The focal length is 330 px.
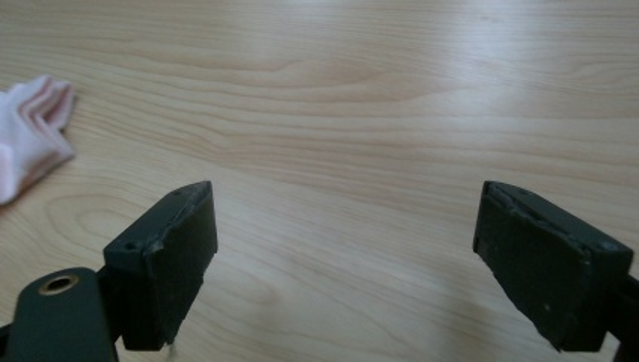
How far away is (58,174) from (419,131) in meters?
0.183

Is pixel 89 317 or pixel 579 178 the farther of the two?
pixel 579 178

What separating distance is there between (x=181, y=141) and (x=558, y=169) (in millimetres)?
174

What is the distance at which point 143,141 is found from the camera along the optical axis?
6.85 inches

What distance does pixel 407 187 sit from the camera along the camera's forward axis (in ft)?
0.449

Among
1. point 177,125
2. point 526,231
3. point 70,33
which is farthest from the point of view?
point 70,33

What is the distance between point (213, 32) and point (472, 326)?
0.233 meters

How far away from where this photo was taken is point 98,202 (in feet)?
0.502

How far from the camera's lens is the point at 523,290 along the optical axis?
0.249ft

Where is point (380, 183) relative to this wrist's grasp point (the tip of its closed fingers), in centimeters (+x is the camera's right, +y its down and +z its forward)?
(1.7, -0.5, 2.7)

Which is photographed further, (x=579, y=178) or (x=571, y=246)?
(x=579, y=178)

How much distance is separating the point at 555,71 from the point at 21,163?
271mm

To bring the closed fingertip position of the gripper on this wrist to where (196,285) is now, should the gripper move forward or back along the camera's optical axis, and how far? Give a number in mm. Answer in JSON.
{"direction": "back", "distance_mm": 31}

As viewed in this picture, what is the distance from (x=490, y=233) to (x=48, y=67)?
29.6cm

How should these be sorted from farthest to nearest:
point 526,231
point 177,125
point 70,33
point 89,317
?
point 70,33
point 177,125
point 526,231
point 89,317

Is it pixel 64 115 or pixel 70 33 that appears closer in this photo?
pixel 64 115

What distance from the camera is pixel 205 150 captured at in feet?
0.538

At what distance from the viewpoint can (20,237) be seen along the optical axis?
14.6 cm

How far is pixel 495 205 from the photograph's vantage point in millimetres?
84

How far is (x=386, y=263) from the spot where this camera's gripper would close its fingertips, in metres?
0.029

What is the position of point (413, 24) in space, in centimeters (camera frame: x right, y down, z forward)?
(6.0, -9.8, 20.5)

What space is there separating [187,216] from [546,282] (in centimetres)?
8.0

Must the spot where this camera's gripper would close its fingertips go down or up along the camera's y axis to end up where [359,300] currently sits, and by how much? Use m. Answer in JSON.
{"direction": "down", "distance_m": 0.035}

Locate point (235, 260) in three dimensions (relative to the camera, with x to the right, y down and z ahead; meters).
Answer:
(-0.032, 0.031, 0.127)

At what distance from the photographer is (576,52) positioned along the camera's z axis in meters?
0.173

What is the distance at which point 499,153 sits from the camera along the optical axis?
5.57 inches

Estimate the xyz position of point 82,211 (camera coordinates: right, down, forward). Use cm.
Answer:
(-11.0, 1.5, 15.1)
